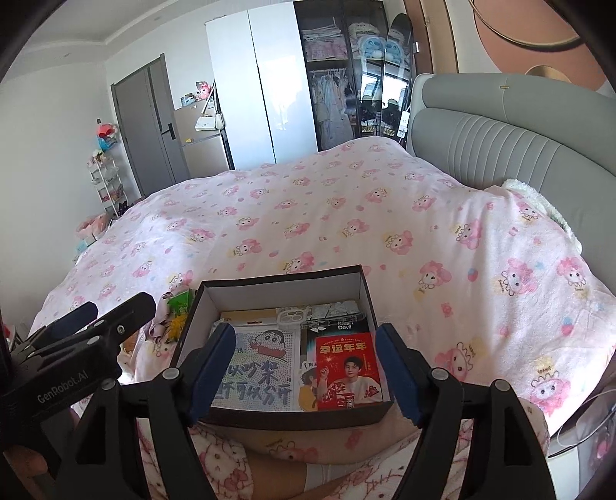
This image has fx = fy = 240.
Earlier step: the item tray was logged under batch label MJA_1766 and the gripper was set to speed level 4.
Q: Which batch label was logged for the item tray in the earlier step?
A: The item tray was logged under batch label MJA_1766.
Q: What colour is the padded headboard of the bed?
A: Grey
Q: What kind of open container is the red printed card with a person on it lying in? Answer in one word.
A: Box
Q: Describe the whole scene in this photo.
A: A bedroom is seen from a gripper camera, with an open box of cards and other flat printed items in front of a large bed. The bed is covered by a pale bedspread with a pink cartoon print and has a padded headboard on the right. A door, a wardrobe with clothes inside and a small rack stand in the background.
Q: Seen from the camera, which is farther off, the red card at x=349, y=371 or point x=481, y=206? Tell me briefly.
A: I'd go with point x=481, y=206.
Q: please estimate depth for point x=367, y=422
(Unit: centimeters) Roughly is fine. Tell me briefly.
A: 27 cm from the camera.
Q: Distance from camera: which is greater, point x=473, y=370 or point x=248, y=206? Tell me briefly.
A: It would be point x=248, y=206.
